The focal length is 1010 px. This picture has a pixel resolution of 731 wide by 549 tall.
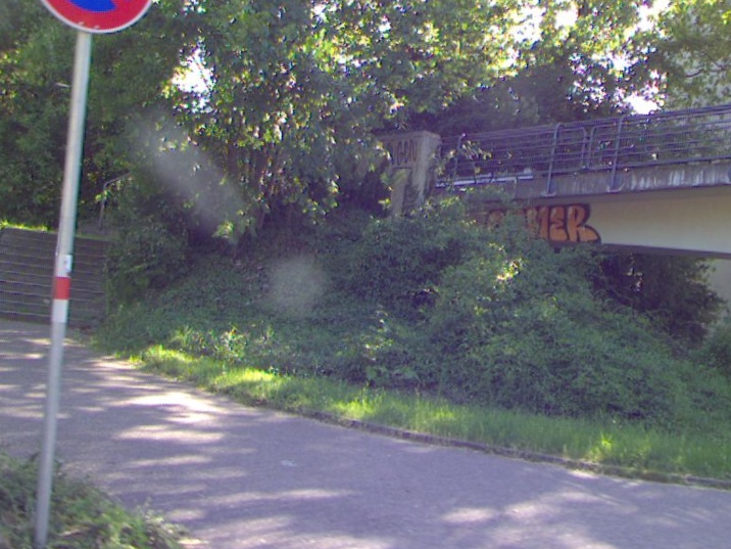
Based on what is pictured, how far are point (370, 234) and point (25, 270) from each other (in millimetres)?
6497

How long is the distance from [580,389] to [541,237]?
7.70 m

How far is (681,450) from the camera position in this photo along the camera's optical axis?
9675 mm

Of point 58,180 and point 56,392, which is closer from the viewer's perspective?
point 56,392

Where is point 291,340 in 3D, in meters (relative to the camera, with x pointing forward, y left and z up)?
(14.25, 1.03, -0.91)

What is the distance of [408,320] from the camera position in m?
16.3

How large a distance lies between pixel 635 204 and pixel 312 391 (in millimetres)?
9418

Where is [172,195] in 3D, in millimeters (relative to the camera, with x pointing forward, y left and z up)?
(19124, 3615, 1418)

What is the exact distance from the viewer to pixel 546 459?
9.36m

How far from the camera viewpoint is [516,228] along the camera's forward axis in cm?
1671

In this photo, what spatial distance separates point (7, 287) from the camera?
704 inches

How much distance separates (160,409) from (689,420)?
6.39 metres

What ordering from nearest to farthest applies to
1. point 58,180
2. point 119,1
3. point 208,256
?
point 119,1 → point 208,256 → point 58,180

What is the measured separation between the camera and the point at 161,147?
16102 mm

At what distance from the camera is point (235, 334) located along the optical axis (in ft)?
49.1

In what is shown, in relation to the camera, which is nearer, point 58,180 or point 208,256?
point 208,256

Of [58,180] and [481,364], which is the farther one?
[58,180]

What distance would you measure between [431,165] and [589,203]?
10.5 feet

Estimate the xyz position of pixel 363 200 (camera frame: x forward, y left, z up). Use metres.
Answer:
(20.32, 0.02, 1.41)

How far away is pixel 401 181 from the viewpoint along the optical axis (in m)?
17.1

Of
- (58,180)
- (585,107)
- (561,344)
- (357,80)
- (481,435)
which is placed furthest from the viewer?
(585,107)

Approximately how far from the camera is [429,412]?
10.7m

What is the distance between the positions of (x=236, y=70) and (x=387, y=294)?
414cm
